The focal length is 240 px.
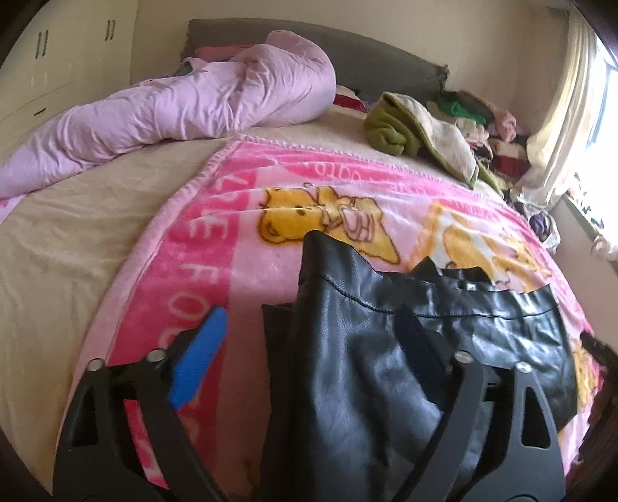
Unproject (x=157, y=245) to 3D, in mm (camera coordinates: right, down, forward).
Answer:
(-181, -1, 245)

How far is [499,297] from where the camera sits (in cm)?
26.8

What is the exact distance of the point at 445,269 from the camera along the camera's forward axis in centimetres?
29.9

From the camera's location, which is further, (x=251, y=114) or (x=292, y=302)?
(x=251, y=114)

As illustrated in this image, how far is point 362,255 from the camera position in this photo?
314 mm

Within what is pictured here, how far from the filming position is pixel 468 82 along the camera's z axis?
144.1 centimetres

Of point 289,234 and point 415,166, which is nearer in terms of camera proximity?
point 289,234

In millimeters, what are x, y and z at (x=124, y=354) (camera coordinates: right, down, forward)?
(-162, 95, 146)

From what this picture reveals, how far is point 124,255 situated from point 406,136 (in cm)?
85.0

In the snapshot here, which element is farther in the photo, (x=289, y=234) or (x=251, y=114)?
(x=251, y=114)

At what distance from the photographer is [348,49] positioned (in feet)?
4.31

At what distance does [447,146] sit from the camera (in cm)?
73.0

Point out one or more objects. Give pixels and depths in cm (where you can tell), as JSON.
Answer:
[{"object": "pink blanket", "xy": [239, 239], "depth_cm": 27.9}, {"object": "black garment", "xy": [371, 347]}]

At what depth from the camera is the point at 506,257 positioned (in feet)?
1.30

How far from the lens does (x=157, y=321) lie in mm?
179

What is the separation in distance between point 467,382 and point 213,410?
17.1 cm

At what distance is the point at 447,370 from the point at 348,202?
1.161 ft

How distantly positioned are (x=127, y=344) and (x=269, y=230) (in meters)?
0.21
